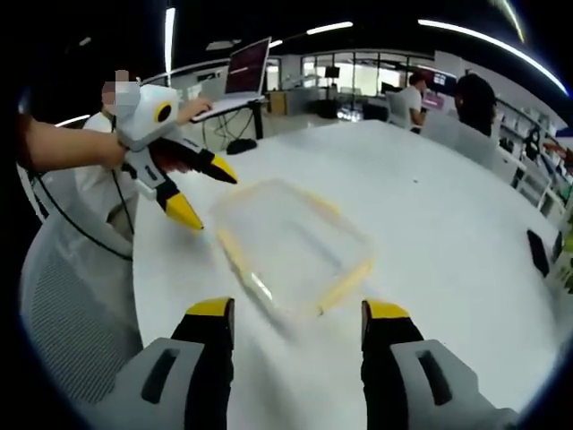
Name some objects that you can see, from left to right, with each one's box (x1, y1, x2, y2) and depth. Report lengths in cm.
laptop: [191, 38, 271, 123]; 59.3 cm
clear plastic container: [212, 180, 373, 321]; 25.0 cm
computer monitor: [225, 38, 270, 94]; 55.7 cm
black computer mouse: [227, 139, 258, 155]; 53.1 cm
computer monitor: [325, 66, 340, 78]; 366.2 cm
computer monitor: [381, 82, 400, 94]; 347.4 cm
white chair: [386, 92, 412, 130]; 177.8 cm

